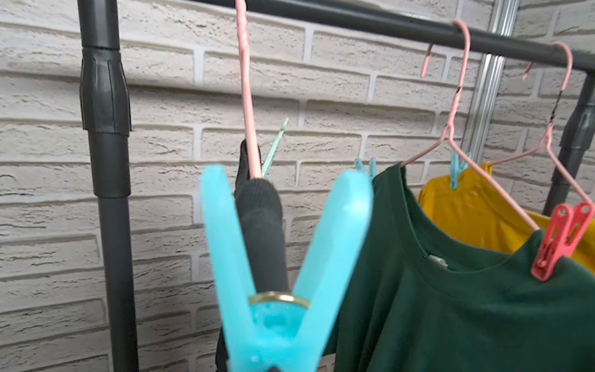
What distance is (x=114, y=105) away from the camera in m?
0.271

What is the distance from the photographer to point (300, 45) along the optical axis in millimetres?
630

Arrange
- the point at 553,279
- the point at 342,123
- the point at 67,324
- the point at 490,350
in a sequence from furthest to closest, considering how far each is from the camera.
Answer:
the point at 342,123 > the point at 67,324 > the point at 490,350 > the point at 553,279

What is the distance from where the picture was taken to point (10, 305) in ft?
1.581

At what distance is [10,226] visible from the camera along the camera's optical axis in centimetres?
46.9

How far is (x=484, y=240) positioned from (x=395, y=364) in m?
0.222

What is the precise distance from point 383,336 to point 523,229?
0.215 m

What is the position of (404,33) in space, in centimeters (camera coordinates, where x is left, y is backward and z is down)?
(-9.4, -38.3, -12.3)

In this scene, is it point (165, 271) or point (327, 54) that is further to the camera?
point (327, 54)

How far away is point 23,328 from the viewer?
49.4 cm

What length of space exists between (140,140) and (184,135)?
6.2cm

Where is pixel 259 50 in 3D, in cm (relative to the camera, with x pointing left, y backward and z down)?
(5.6, -59.7, -17.5)

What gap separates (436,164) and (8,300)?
0.797m

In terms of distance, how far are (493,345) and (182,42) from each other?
0.484 m

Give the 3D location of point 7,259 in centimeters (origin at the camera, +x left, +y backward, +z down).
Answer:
(37.7, -47.3, 8.9)

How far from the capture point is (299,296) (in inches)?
3.16

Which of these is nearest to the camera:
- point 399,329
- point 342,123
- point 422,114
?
point 399,329

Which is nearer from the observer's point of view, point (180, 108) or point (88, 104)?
point (88, 104)

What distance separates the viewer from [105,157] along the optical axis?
0.904 ft

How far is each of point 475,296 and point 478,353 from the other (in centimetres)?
4.7

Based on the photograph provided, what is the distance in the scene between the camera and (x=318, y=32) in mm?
642

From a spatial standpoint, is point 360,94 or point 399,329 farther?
point 360,94

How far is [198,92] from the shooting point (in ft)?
1.846
